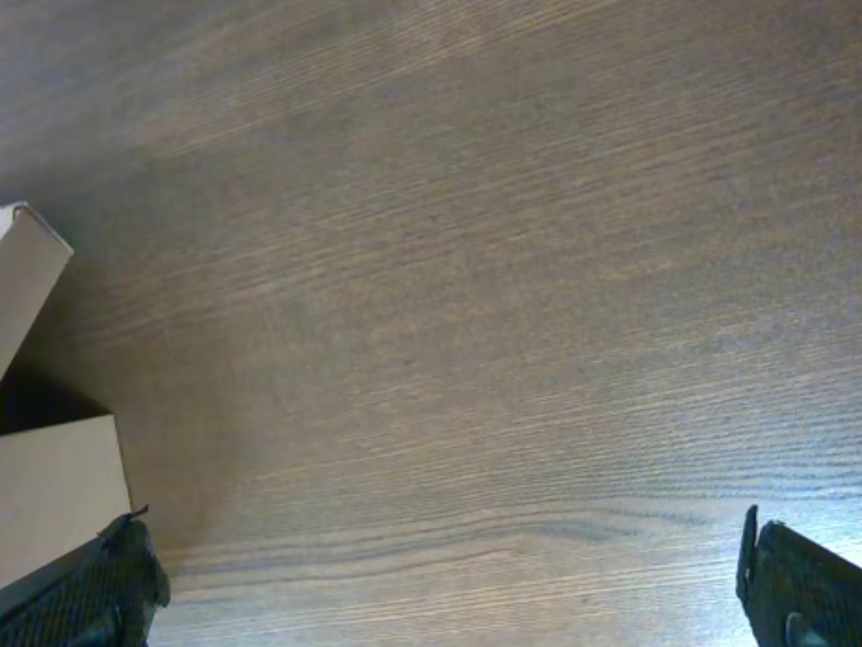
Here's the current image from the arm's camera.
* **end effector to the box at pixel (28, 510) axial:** 171 millimetres
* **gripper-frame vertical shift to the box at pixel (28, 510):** down: 142 millimetres
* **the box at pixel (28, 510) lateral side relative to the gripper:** left
